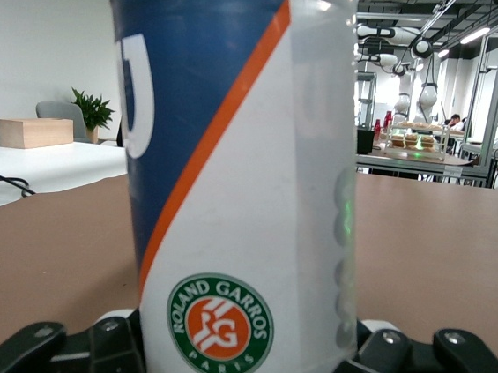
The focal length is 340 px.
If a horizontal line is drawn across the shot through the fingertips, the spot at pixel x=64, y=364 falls below it.
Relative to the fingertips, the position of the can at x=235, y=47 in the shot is higher.
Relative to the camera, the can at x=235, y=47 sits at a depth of 8 centimeters.
